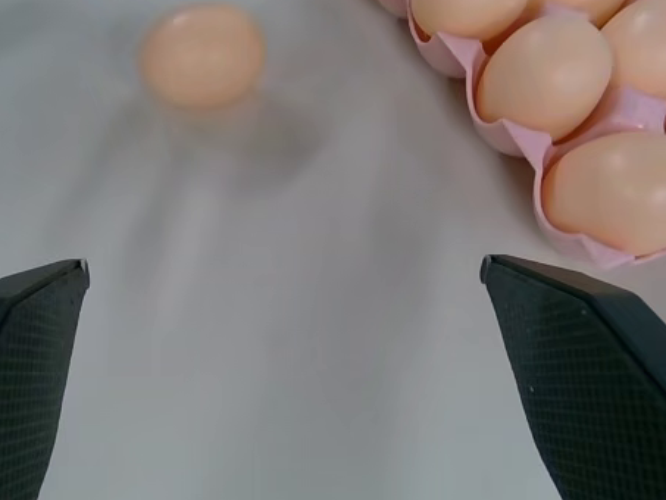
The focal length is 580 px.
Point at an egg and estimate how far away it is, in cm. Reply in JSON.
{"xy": [205, 55], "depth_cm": 22.1}
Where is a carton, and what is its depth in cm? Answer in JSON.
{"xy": [621, 115], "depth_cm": 20.1}
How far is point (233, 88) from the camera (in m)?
0.23
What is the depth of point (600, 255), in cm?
18.0
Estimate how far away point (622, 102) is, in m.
0.20
